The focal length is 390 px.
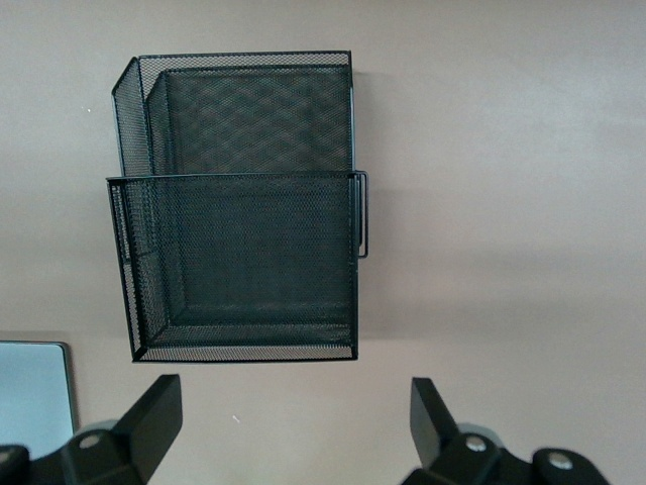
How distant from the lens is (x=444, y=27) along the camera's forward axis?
1.603 feet

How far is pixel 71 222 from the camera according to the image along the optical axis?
0.548m

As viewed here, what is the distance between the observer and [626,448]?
1.969 feet

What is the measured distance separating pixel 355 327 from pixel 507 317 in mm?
263

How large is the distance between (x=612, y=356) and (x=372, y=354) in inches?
13.89

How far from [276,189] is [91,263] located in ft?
0.954

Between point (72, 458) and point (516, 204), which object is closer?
point (72, 458)

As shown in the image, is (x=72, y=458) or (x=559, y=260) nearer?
(x=72, y=458)

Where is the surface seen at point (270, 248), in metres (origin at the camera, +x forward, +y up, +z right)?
(0.541, -0.006, -0.077)

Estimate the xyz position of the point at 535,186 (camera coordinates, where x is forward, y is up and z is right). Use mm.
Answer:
(525, 78, 284)

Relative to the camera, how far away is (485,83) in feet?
1.642

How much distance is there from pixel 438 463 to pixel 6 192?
66.2 centimetres

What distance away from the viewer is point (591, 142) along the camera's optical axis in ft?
1.680

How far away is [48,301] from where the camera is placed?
1.875ft

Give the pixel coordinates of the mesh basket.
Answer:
(243, 208)

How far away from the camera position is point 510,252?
543 mm

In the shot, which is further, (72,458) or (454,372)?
(454,372)

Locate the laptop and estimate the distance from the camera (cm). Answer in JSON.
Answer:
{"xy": [35, 394], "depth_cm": 59.5}

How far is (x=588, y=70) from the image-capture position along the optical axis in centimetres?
49.5
